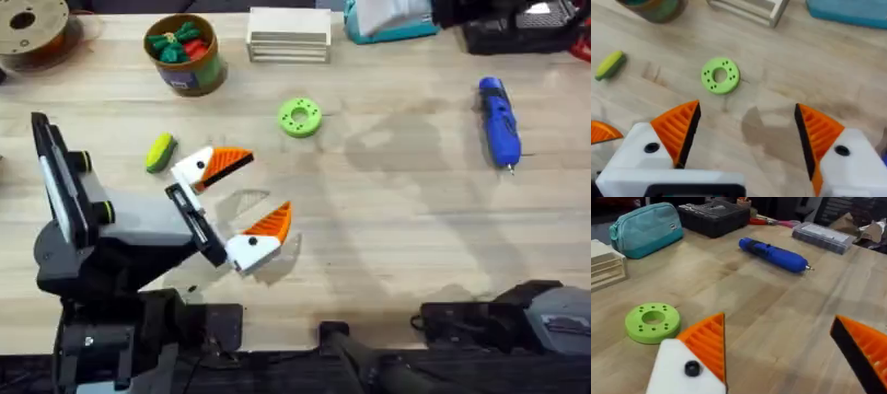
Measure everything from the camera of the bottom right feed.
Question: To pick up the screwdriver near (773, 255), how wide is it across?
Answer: approx. 46 mm

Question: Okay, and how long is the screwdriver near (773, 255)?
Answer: approx. 215 mm

